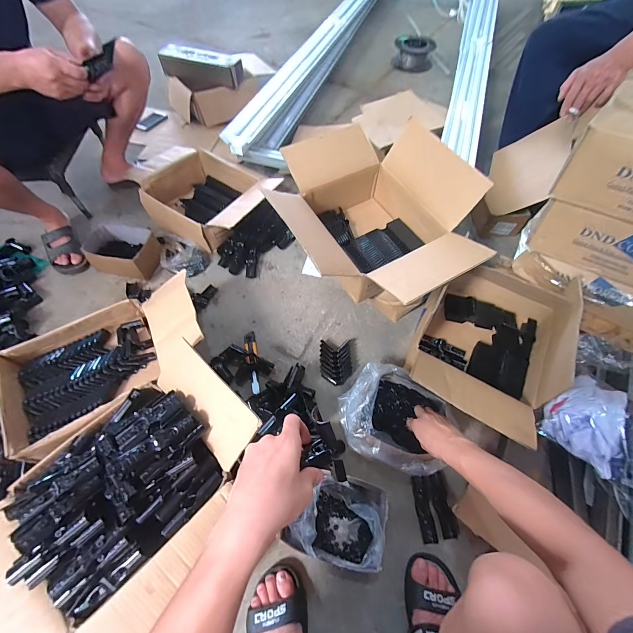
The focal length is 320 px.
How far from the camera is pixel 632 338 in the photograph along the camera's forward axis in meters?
0.797

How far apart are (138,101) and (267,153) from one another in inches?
17.73

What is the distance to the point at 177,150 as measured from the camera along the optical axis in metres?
1.215

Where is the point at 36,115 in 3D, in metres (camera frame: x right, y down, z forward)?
(-0.851, -0.609, 0.957)

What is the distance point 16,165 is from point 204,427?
98.7 centimetres

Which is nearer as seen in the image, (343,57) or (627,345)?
(627,345)

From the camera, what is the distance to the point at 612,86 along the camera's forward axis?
0.680 metres

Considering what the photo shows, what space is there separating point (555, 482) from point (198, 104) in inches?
72.85

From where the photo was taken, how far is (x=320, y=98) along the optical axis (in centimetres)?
164.0

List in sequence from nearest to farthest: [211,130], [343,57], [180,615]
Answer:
[180,615], [211,130], [343,57]

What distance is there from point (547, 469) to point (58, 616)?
1006 mm

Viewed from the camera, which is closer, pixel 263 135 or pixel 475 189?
pixel 475 189

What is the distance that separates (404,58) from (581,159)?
65.92 inches

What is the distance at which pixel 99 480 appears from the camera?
1.877 feet

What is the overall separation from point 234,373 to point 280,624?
516mm

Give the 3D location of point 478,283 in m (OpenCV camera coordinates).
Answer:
(0.482, -0.098, 0.936)

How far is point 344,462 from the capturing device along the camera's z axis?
2.498 feet

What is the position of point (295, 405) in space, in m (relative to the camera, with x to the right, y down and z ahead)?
(-0.050, 0.209, 0.738)

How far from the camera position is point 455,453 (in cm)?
55.4

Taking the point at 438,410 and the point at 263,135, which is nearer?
the point at 438,410

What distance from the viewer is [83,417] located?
2.241ft

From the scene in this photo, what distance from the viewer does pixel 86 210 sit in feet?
3.832

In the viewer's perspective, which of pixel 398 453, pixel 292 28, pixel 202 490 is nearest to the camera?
pixel 202 490
